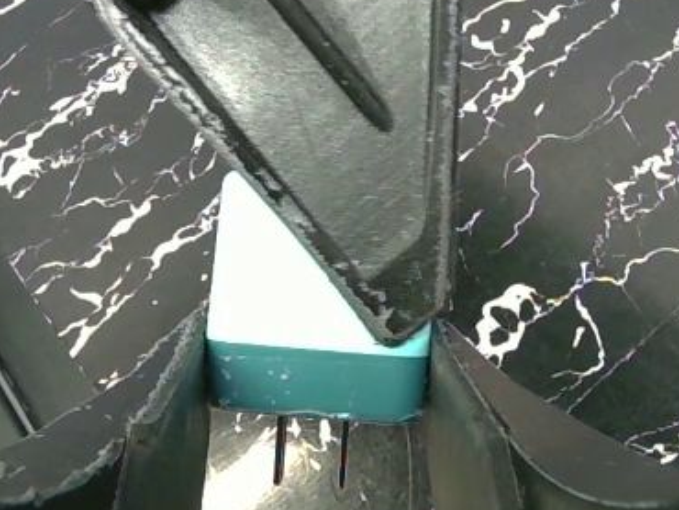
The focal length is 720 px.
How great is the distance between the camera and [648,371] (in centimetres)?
33.8

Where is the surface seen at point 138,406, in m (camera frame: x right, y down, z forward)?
(-0.027, 0.021, 0.098)

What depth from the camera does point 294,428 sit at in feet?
1.147

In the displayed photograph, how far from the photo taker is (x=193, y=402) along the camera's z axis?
0.120 m

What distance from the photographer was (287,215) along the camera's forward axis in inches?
4.68

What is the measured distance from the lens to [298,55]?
4.69 inches

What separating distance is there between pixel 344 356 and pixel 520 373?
23.8 centimetres

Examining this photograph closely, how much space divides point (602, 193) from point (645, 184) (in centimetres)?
2.3

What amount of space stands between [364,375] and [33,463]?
0.064m

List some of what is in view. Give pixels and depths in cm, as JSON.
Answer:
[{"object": "plug", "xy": [320, 380], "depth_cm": 13.0}]

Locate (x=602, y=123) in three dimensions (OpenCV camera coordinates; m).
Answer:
(0.148, -0.074, 0.406)

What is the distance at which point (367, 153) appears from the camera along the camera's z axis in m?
0.119

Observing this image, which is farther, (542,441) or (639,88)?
(639,88)

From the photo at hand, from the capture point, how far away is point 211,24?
0.120 metres

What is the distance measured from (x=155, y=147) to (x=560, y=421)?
15.34 inches

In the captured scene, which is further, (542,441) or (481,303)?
(481,303)

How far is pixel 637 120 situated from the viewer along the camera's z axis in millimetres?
404

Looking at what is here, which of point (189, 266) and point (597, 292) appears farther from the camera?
point (189, 266)
